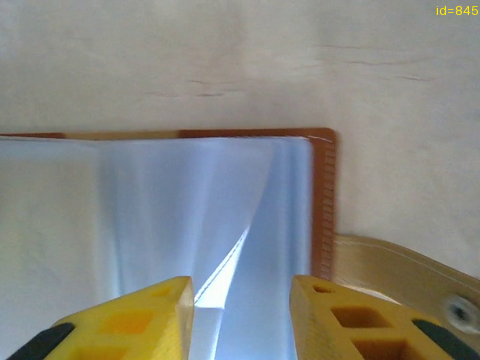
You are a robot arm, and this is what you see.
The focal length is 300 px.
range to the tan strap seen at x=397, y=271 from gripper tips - 5.6 cm
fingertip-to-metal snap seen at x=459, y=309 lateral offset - 6.4 cm right
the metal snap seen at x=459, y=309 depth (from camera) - 8.5 cm
